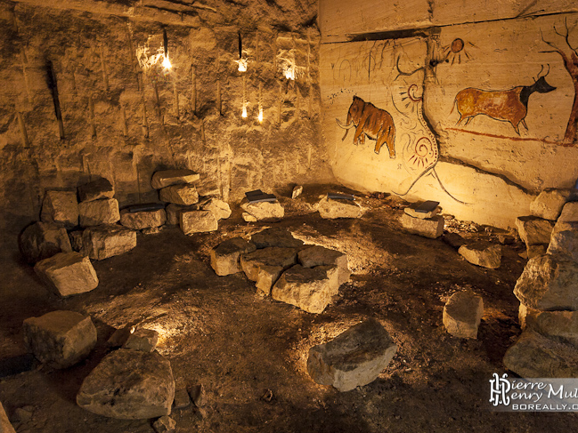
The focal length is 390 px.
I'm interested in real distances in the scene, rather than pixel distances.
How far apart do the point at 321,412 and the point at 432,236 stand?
11.1 feet

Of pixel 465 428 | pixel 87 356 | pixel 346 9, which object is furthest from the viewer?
pixel 346 9

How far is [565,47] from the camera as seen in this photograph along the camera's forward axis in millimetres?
4382

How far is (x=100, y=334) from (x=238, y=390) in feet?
4.71

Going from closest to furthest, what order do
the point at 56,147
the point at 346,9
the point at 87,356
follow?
the point at 87,356
the point at 56,147
the point at 346,9

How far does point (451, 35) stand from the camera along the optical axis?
17.5ft

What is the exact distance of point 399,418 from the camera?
2705mm

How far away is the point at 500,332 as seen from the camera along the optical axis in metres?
3.56

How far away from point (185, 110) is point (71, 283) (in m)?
2.95

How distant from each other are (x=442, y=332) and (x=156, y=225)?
153 inches

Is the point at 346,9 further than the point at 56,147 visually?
Yes

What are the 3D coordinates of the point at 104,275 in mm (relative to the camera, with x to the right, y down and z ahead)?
(-2084, 666, 4519)

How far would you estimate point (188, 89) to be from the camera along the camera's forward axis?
5.84m

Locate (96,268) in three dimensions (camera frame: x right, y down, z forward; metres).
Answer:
(-2.24, 0.60, 4.66)

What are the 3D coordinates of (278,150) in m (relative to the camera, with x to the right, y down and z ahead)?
(-0.19, -1.17, 6.98)

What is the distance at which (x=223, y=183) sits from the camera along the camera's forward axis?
6.47 meters

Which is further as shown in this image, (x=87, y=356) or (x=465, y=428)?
(x=87, y=356)

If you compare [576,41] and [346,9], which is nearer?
[576,41]

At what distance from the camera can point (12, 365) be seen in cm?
308

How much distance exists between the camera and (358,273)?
15.0 feet

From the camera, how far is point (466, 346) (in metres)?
3.36

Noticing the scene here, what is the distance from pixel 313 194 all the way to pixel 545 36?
402 cm

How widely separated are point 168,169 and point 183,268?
1871 millimetres
